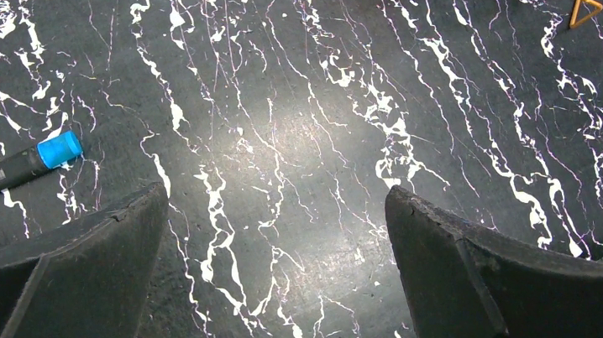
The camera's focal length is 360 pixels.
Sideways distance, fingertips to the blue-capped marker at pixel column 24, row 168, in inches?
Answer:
9.4 in left
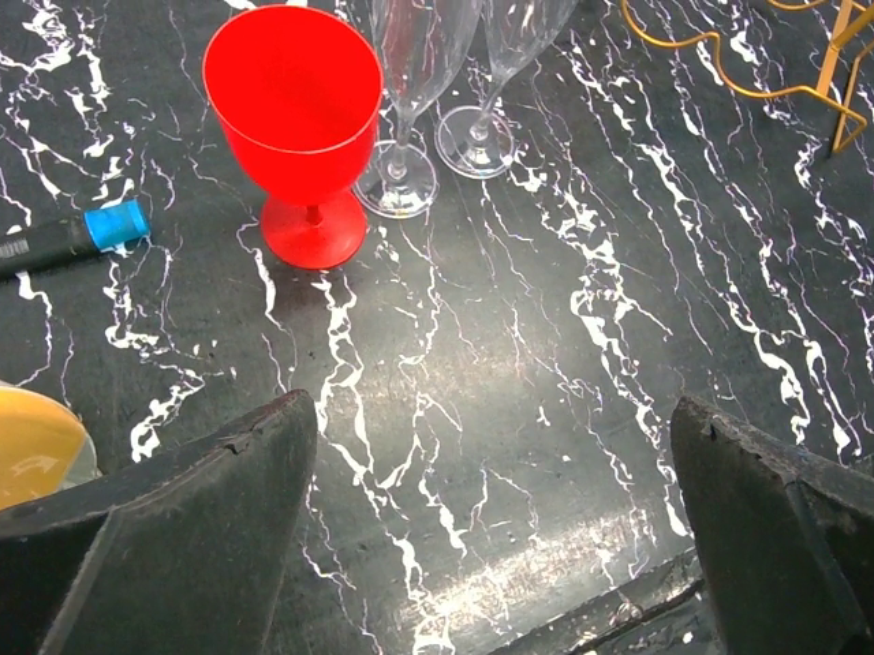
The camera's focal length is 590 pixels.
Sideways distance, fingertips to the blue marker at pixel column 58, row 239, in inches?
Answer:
11.1 in left
